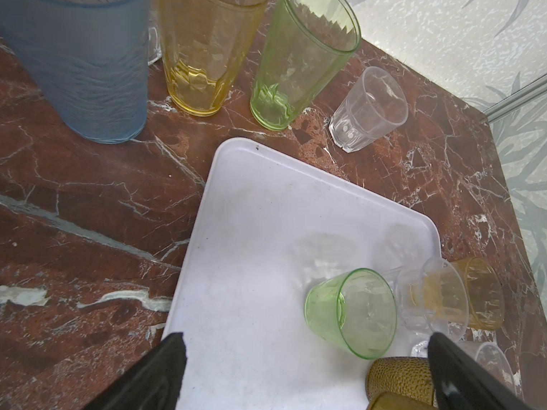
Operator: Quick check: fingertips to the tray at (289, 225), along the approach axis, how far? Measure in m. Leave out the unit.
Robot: 0.193
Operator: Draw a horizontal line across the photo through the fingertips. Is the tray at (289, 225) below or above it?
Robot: above
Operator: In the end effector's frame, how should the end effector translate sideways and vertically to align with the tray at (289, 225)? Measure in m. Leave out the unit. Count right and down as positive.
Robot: (-0.023, 0.061)
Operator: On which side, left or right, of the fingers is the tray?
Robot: left
